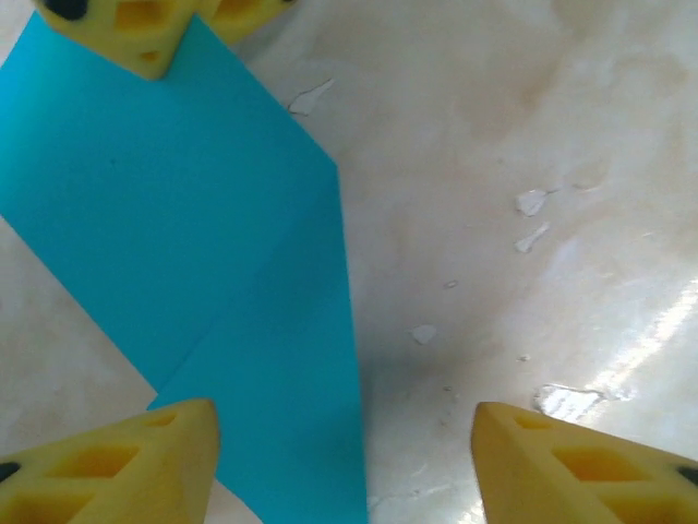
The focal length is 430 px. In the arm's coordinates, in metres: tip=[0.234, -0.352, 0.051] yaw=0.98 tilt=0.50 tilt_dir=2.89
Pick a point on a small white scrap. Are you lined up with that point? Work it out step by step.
Small white scrap: pixel (303, 104)
Where the gripper would land: (366, 380)
Gap right in the image ≈ -0.019 m
Gap up in the image ≈ 0.084 m
Image right, in the arm's axes = (cos(yaw), sin(yaw)) = (cos(0.98), sin(0.98)) = (0.557, 0.830)
Image up, in the arm's axes = (-sin(yaw), cos(yaw)) = (-0.830, 0.557)
Move = gap right · image right + gap up · image up = -0.019 · (0.557, 0.830) + 0.084 · (-0.830, 0.557) = (-0.080, 0.031) m
Target = tip + move = (0.234, -0.352) + (-0.080, 0.031) = (0.154, -0.321) m
Length of the move = √((-0.080)² + 0.031²) = 0.086 m
Lined up (within 0.02 m)? 0.086 ≥ 0.02, so no
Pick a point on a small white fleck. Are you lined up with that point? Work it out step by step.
Small white fleck: pixel (422, 333)
Where the gripper would land: (366, 380)
Gap right in the image ≈ 0.017 m
Gap up in the image ≈ 0.015 m
Image right, in the arm's axes = (cos(yaw), sin(yaw)) = (cos(0.98), sin(0.98)) = (0.557, 0.830)
Image up, in the arm's axes = (-sin(yaw), cos(yaw)) = (-0.830, 0.557)
Move = gap right · image right + gap up · image up = 0.017 · (0.557, 0.830) + 0.015 · (-0.830, 0.557) = (-0.003, 0.022) m
Target = tip + move = (0.234, -0.352) + (-0.003, 0.022) = (0.231, -0.330) m
Length of the move = √((-0.003)² + 0.022²) = 0.022 m
Lined up (within 0.02 m)? 0.022 ≥ 0.02, so no
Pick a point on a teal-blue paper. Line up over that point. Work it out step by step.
Teal-blue paper: pixel (120, 204)
Where the gripper would land: (366, 380)
Gap right in the image ≈ -0.068 m
Gap up in the image ≈ 0.052 m
Image right, in the arm's axes = (cos(yaw), sin(yaw)) = (cos(0.98), sin(0.98)) = (0.557, 0.830)
Image up, in the arm's axes = (-sin(yaw), cos(yaw)) = (-0.830, 0.557)
Move = gap right · image right + gap up · image up = -0.068 · (0.557, 0.830) + 0.052 · (-0.830, 0.557) = (-0.081, -0.027) m
Target = tip + move = (0.234, -0.352) + (-0.081, -0.027) = (0.153, -0.379) m
Length of the move = √((-0.081)² + (-0.027)²) = 0.085 m
Already lined up (within 0.02 m)? 0.085 ≥ 0.02, so no
